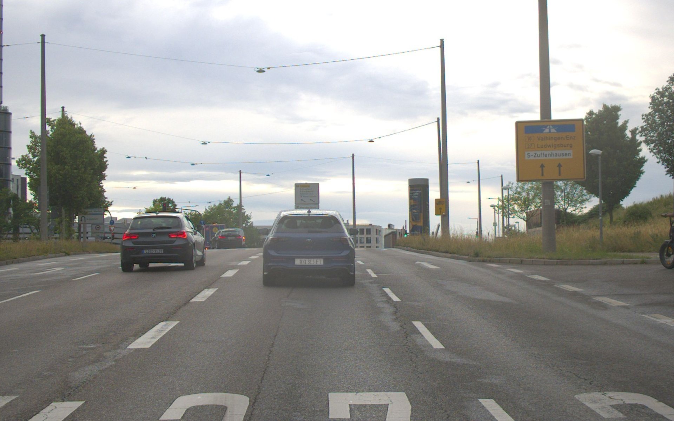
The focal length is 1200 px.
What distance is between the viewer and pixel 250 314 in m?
16.7

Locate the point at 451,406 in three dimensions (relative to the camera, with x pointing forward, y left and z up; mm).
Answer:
(9141, -890, -1510)

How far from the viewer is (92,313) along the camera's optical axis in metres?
17.4

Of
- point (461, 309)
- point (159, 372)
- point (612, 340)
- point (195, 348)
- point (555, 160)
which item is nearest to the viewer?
point (159, 372)

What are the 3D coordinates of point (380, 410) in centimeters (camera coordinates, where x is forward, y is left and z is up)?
(898, -34, -152)

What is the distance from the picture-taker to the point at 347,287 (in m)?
21.8

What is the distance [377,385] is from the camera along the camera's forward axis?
10113mm

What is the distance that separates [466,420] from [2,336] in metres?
7.66

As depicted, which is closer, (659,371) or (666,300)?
(659,371)

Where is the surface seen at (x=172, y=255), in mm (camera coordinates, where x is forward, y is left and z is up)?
(28051, 3784, -1146)

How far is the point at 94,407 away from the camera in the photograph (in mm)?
9162

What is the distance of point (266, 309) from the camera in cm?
1756

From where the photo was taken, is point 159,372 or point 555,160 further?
point 555,160

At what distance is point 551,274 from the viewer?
84.5ft

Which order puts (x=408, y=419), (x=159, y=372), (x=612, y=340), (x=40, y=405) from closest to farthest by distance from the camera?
(x=408, y=419) → (x=40, y=405) → (x=159, y=372) → (x=612, y=340)

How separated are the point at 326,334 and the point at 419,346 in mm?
1631

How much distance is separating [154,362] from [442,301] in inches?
328

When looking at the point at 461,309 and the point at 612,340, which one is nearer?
the point at 612,340

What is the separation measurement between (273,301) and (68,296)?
13.1 feet

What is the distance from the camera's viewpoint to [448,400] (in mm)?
9408

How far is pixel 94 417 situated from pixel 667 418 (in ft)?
13.5

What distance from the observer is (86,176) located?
3001 inches

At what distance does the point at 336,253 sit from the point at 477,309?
444cm
